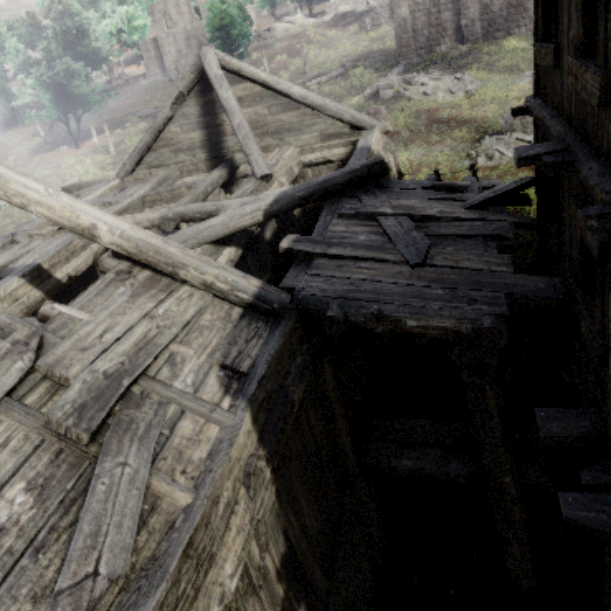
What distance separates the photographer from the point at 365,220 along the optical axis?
29.7 feet

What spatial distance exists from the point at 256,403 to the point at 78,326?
84.3 inches

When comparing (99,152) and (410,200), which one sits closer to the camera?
(410,200)

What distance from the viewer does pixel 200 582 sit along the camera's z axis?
4.46 meters

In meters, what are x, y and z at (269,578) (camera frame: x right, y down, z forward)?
(-0.36, 2.58, 5.57)

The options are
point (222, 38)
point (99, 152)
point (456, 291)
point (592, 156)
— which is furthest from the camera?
point (222, 38)

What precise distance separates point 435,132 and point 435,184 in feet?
60.7

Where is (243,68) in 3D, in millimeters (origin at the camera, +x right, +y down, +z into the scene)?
(-1755, -6714, 14022)

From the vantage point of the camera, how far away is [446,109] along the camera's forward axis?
29.0 m

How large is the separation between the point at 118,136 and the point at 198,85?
48.2m

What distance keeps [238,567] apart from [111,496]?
1265mm

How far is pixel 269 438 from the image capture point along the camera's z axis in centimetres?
575

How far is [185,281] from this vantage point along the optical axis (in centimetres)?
679

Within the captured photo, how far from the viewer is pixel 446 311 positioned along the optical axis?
672 cm

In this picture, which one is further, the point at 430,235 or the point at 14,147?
the point at 14,147

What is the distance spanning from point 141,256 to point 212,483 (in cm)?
314

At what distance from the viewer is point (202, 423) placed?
5.33 metres

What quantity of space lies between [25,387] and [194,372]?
163cm

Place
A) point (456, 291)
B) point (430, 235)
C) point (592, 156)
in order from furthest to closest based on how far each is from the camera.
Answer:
point (430, 235) > point (456, 291) > point (592, 156)

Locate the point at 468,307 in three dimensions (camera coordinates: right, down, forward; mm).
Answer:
(1989, -17, 6715)

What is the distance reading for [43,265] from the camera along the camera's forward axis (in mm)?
11042

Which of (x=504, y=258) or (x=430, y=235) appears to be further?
(x=430, y=235)

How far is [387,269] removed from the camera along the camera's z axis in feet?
24.7
